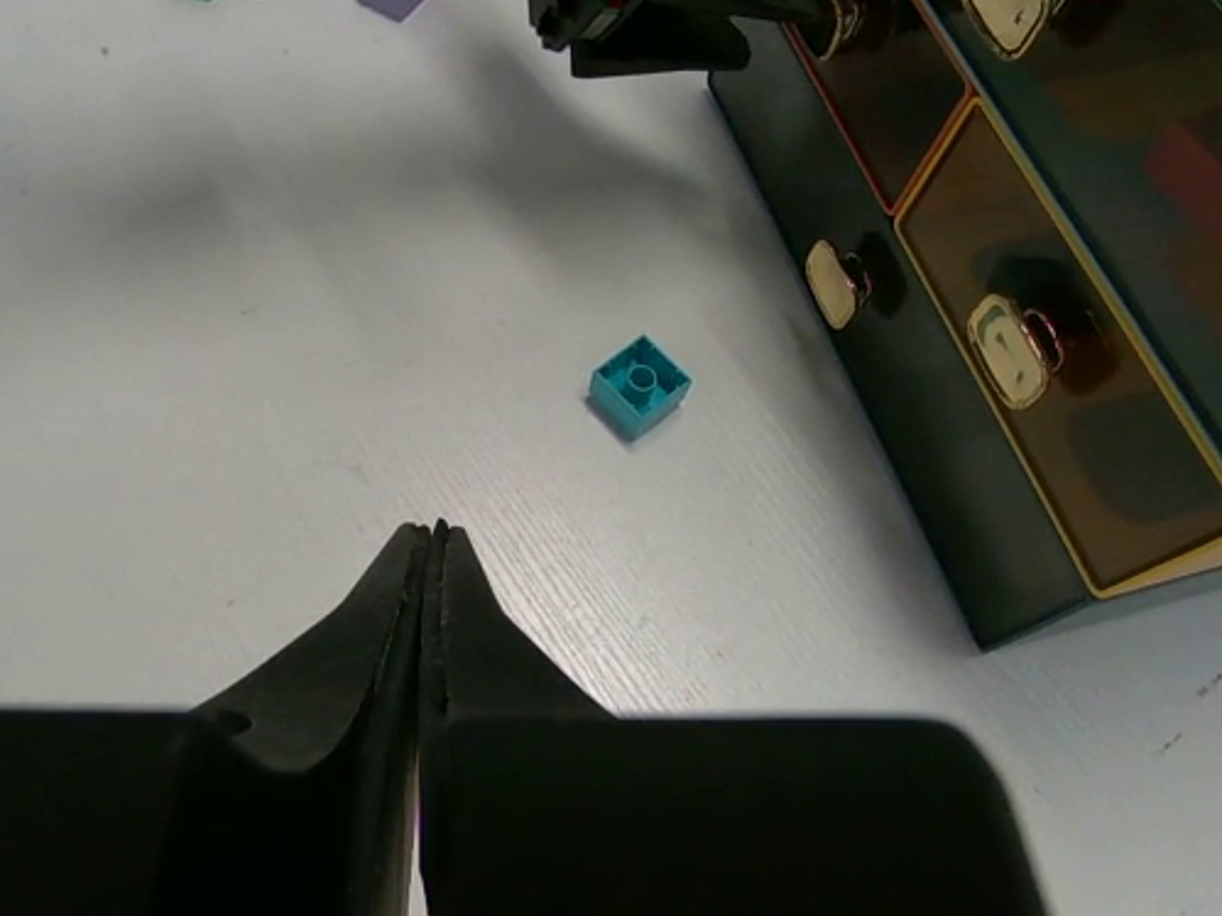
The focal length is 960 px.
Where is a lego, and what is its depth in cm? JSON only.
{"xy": [637, 385], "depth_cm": 44.0}
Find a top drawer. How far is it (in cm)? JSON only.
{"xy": [1127, 96], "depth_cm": 26.8}
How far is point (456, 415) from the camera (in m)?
0.44
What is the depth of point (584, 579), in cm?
40.9
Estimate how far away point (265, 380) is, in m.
0.45
